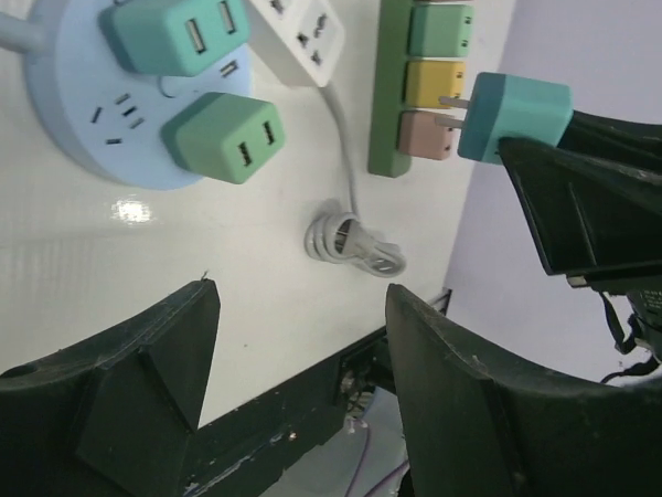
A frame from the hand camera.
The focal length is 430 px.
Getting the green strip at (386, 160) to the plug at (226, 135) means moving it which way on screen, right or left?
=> left
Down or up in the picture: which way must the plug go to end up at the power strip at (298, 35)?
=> up
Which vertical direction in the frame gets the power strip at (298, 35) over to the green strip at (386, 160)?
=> down
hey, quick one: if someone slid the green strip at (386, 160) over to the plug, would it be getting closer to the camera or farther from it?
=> closer
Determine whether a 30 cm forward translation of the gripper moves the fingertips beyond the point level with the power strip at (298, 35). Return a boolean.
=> true
